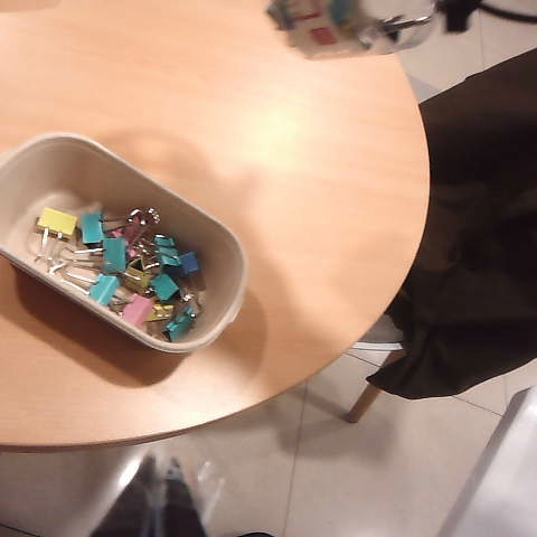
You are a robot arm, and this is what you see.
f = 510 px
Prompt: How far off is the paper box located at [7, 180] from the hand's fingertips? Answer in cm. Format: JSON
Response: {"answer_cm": 30.0}

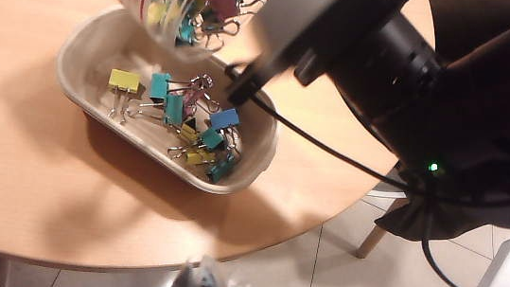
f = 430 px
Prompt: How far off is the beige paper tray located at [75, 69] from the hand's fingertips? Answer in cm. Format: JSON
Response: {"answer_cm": 29.1}

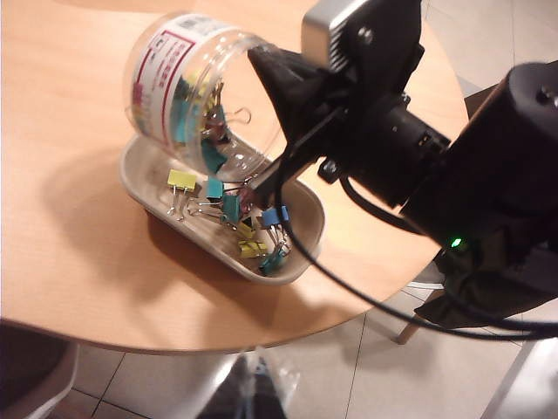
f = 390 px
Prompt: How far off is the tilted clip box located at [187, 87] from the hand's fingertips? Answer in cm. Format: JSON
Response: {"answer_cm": 19.4}

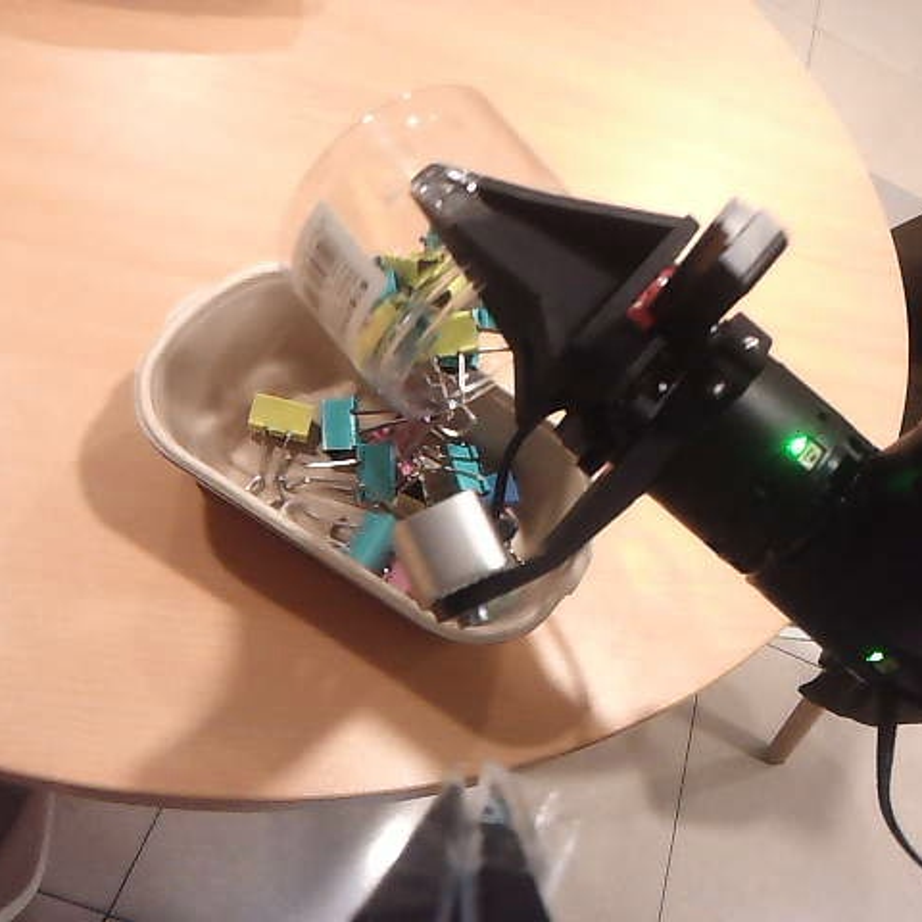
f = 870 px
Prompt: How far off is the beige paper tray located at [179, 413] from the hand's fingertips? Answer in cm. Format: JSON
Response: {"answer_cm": 29.7}

